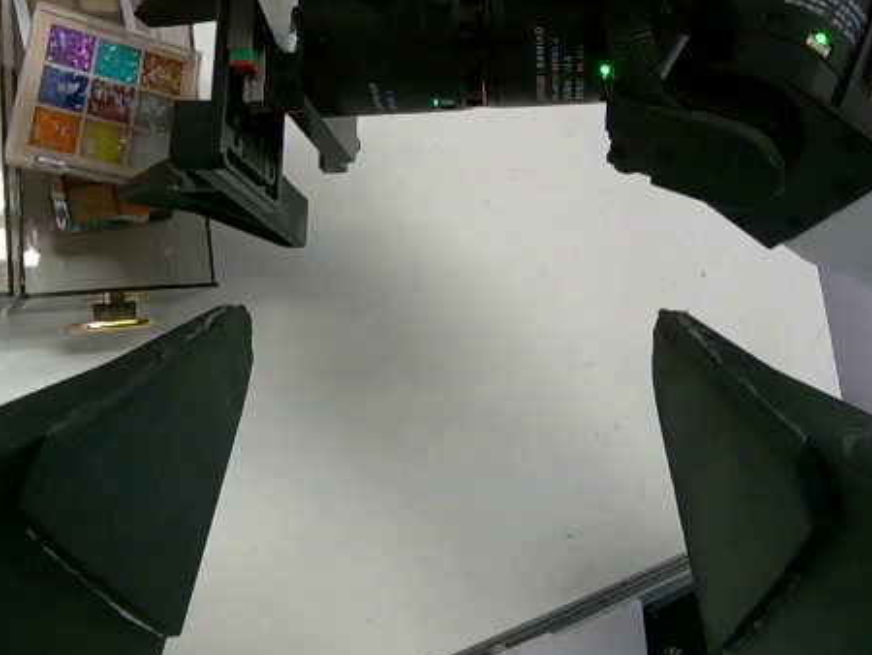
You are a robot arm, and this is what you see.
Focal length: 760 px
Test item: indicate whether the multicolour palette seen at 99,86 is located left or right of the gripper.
Confirmed: left.
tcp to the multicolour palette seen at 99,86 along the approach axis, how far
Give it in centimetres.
The multicolour palette seen at 99,86: 18 cm.
